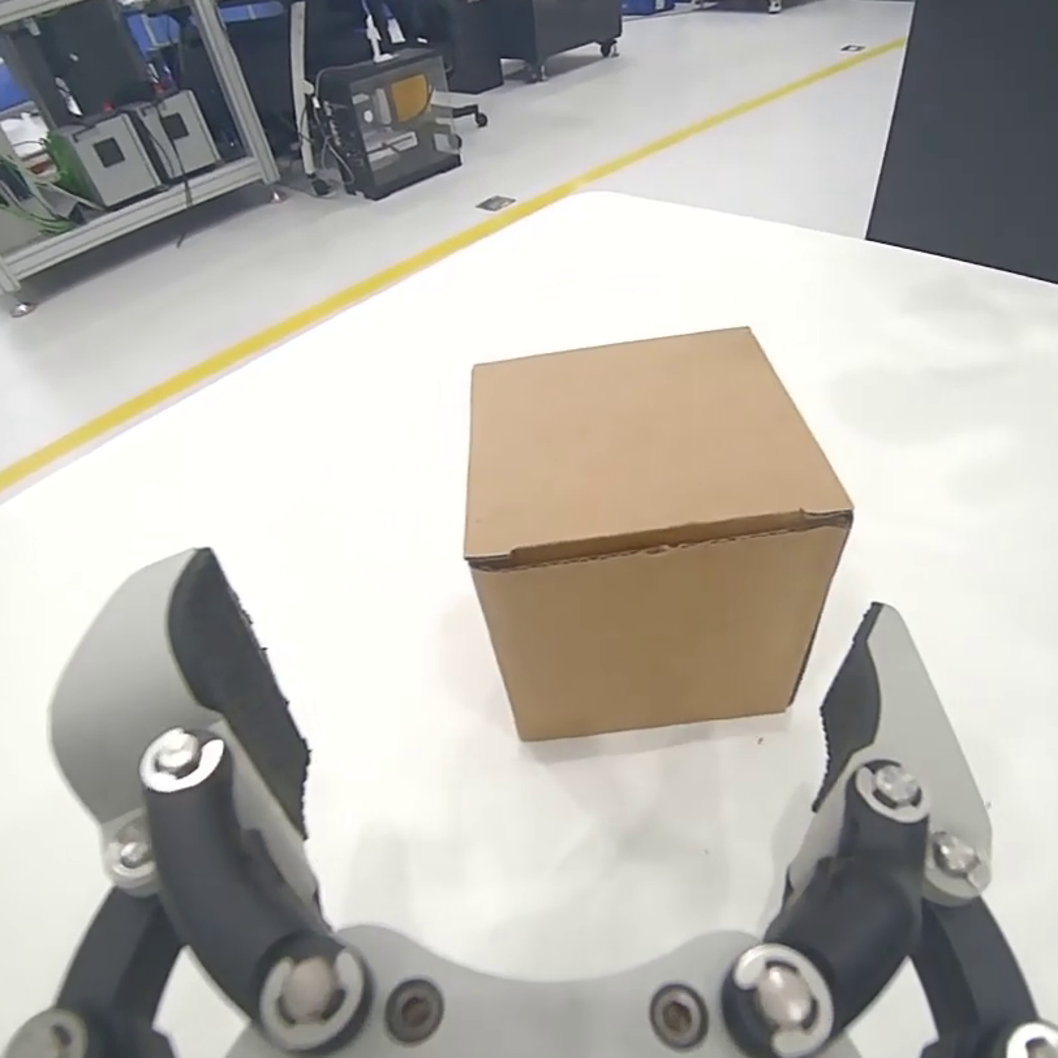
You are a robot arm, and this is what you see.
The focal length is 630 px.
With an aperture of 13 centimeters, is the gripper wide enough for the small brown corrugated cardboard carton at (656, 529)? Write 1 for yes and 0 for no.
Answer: 1
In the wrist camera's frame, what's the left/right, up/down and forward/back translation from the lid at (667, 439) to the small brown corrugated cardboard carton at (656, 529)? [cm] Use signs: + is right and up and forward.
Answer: [-0.6, -2.2, -1.7]
